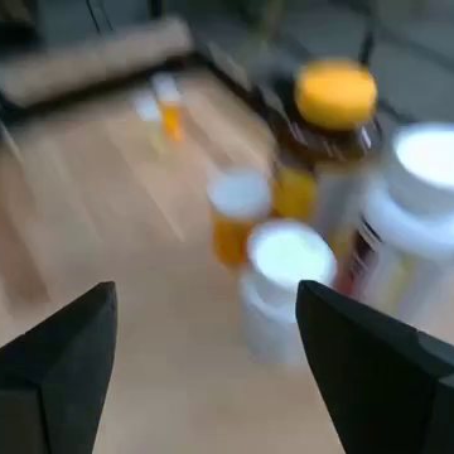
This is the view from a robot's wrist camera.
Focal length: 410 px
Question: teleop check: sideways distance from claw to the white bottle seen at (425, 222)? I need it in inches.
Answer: right: 4.8 in

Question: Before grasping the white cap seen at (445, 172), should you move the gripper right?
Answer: yes

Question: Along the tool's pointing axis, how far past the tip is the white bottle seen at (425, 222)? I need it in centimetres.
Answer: 10.8 cm

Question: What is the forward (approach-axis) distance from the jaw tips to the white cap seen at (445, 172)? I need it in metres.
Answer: 0.103 m

